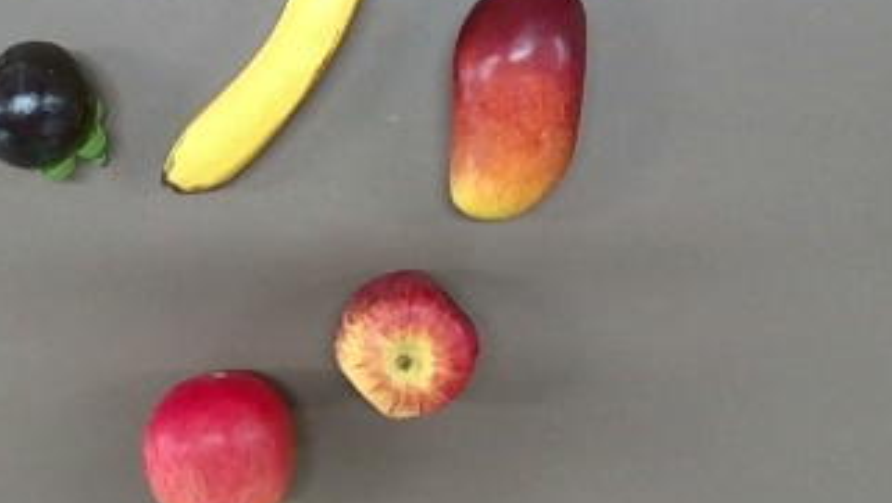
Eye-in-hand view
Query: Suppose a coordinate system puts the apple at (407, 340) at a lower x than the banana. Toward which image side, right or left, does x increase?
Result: left
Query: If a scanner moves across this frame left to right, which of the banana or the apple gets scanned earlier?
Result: the banana
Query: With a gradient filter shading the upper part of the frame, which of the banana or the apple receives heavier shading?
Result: the banana
